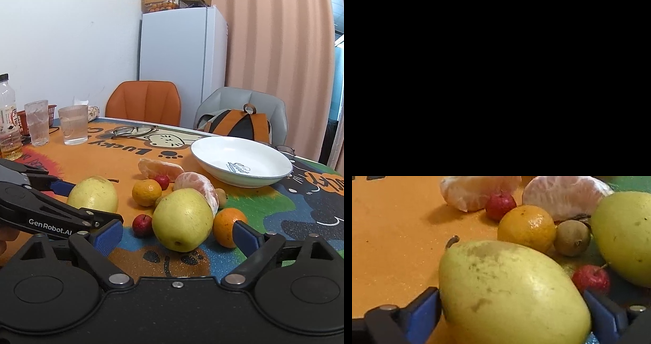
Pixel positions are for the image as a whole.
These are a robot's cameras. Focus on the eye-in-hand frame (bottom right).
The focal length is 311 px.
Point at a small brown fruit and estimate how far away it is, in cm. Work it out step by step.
Location: (572, 237)
Edge pixels: (572, 220), (572, 257)
Apparent span = 257 - 220 = 37 px
Real span ≈ 2.6 cm
Depth = focal length * real span / apparent span = 311 * 2.6 / 37 = 21.9 cm
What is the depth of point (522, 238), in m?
0.20
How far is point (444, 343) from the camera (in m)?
0.15
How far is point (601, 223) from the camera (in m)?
0.19
